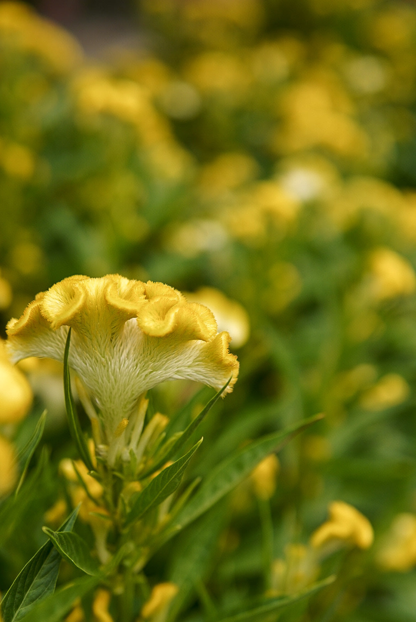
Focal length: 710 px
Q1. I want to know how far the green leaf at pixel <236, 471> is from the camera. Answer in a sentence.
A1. The z-distance from the camera to the green leaf at pixel <236, 471> is 252 millimetres.

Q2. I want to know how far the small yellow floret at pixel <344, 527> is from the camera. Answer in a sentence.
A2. The z-distance from the camera to the small yellow floret at pixel <344, 527> is 267 millimetres.

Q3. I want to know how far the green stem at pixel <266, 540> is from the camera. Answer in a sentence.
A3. The z-distance from the camera to the green stem at pixel <266, 540> is 280 millimetres.

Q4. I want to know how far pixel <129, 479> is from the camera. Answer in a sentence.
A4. The z-distance from the camera to pixel <129, 479> is 221 millimetres.

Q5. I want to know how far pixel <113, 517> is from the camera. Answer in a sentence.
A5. The z-distance from the camera to pixel <113, 517> is 229 millimetres.

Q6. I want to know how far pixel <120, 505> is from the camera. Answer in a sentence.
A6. The z-distance from the camera to pixel <120, 505> is 224 millimetres.

